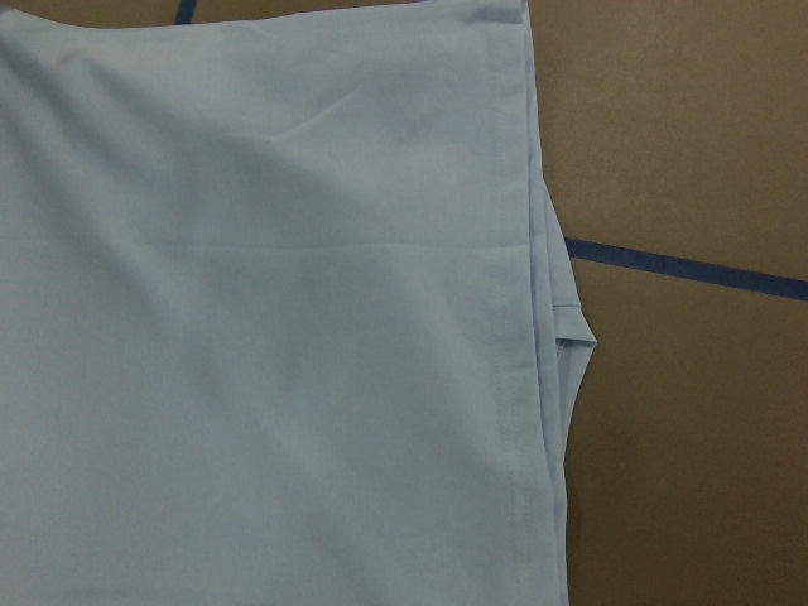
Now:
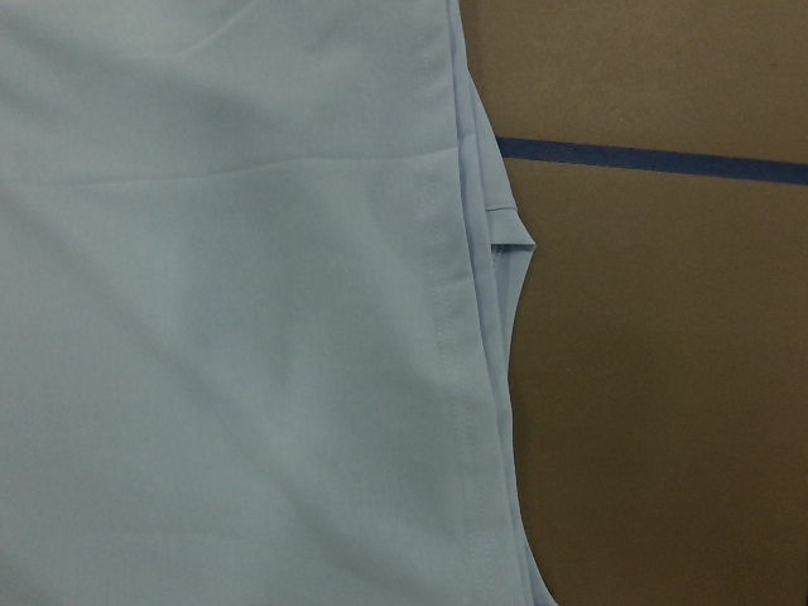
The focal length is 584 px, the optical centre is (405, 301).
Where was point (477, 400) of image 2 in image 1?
[535, 487]
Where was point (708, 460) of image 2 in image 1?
[754, 565]
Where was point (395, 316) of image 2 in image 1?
[461, 398]
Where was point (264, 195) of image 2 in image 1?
[345, 272]
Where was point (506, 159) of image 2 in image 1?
[573, 260]
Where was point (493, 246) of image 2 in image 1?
[557, 340]
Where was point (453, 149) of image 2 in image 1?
[525, 246]
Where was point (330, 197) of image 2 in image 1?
[406, 280]
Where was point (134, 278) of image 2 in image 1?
[214, 338]
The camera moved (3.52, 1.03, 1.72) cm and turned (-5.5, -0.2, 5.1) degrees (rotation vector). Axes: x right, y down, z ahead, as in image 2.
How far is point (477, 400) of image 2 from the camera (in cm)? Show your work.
Match in image 1: (535, 487)
Lens distortion: small
Without the rotation = (535, 487) rotated by (5.5, 0.2, -5.1) degrees = (547, 415)
Parallax in x = 547 - 477 = 70 px
Pixels from centre = 547 - 405 = 142 px
Depth = (focal length * move right - pixels from centre * move ahead) / parallax = (584 * 3.52 - 142 * 1.72) / 70 = (2055.68 - 244.24) / 70 = 1811.44 / 70 = 25.9 cm
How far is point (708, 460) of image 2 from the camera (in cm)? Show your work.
Match in image 1: (754, 565)
Lens distortion: small
Without the rotation = (754, 565) rotated by (5.5, 0.2, -5.1) degrees = (763, 470)
Parallax in x = 763 - 708 = 55 px
Pixels from centre = 763 - 405 = 358 px
Depth = (focal length * move right - pixels from centre * move ahead) / parallax = (584 * 3.52 - 358 * 1.72) / 55 = (2055.68 - 615.76) / 55 = 1439.92 / 55 = 26.2 cm
